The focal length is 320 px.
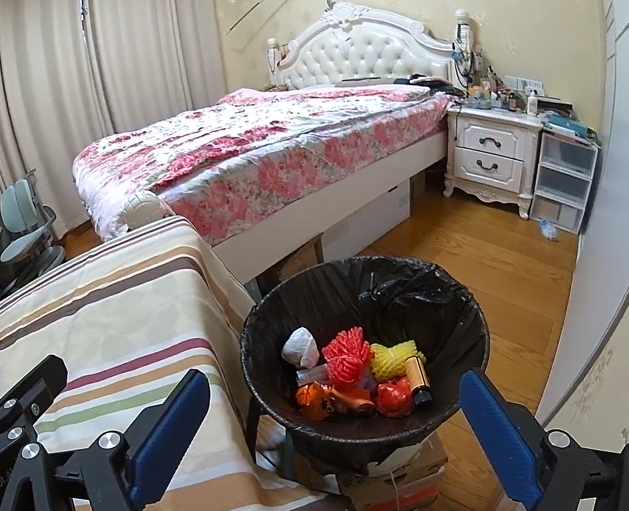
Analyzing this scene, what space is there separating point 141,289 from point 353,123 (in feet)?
3.304

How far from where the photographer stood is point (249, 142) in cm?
90.9

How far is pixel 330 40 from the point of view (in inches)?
85.11

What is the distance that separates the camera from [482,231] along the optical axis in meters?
1.457

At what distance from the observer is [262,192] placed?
0.908 metres

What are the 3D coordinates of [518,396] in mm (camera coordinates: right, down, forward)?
(581, 396, 721)

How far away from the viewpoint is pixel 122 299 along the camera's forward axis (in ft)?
1.062

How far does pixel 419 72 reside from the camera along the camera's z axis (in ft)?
6.023

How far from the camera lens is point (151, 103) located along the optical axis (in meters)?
2.502

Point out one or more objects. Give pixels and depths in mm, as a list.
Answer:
- white wad [301, 347]: 383 mm
- cardboard box [408, 475]: 407 mm
- wooden floor [491, 261]: 1250 mm
- striped table [126, 324]: 286 mm

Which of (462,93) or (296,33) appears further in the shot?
(296,33)

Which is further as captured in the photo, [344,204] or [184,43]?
[184,43]

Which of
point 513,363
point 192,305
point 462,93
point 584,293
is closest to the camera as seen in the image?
point 192,305

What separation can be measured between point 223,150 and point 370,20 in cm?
186.2

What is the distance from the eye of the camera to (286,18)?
2.395 m

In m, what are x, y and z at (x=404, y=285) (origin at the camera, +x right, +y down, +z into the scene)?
(0.116, 0.038, 0.405)

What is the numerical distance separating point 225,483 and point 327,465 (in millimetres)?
187

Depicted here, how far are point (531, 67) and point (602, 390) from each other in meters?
1.963
